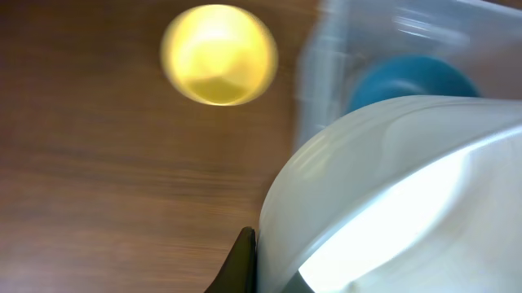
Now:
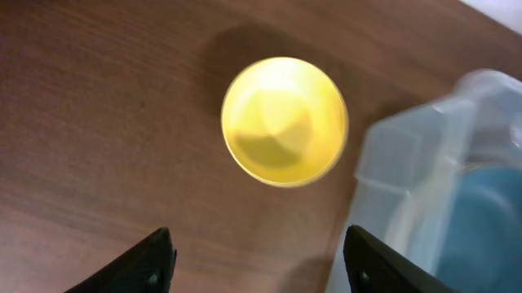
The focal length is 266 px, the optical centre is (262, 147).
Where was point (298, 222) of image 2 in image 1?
[257, 143]
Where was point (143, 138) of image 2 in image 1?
[114, 99]
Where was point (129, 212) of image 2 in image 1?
[114, 158]
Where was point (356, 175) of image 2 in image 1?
[298, 97]
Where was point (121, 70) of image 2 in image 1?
[84, 49]
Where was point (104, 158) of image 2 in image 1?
[86, 120]
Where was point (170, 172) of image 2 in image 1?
[141, 122]
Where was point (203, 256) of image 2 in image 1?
[183, 184]
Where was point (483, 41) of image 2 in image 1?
out of view
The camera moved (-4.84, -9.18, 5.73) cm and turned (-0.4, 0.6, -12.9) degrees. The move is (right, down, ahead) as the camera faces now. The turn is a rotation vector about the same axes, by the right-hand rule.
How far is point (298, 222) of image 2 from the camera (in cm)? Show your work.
In image 1: (257, 143)
Lens distortion: small
Without the rotation = (257, 143) rotated by (0.4, -0.6, 12.9) degrees = (255, 140)
Shift in y = 140 − 222 = -82 px
Pixels from centre = 140 − 147 = -7 px
Depth = (focal length × move down − pixels from centre × move ahead) / shift = (266 × (-9.18) − (-7) × 5.73) / (-82) = (-2441.88 − (-40.11)) / (-82) = -2401.77 / (-82) = 29.3 cm
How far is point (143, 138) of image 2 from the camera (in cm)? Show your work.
In image 1: (114, 99)
Lens distortion: small
Without the rotation = (114, 99) rotated by (0.4, -0.6, 12.9) degrees = (125, 64)
Shift in y = 64 − 138 = -74 px
Pixels from centre = 64 − 147 = -83 px
Depth = (focal length × move down − pixels from centre × move ahead) / shift = (266 × (-9.18) − (-83) × 5.73) / (-74) = (-2441.88 − (-475.59)) / (-74) = -1966.29 / (-74) = 26.6 cm
